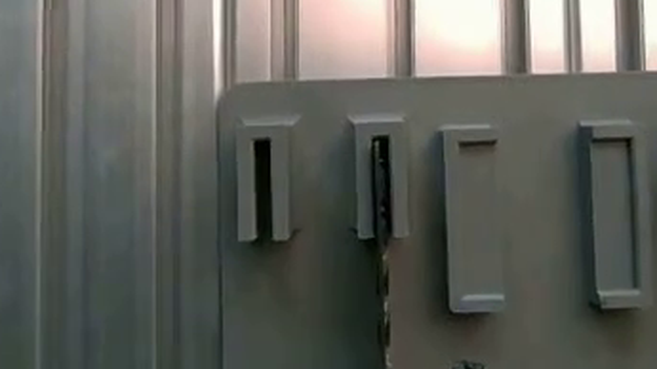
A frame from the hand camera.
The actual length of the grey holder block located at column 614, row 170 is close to 6 centimetres.
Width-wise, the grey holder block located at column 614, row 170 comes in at 2 centimetres.
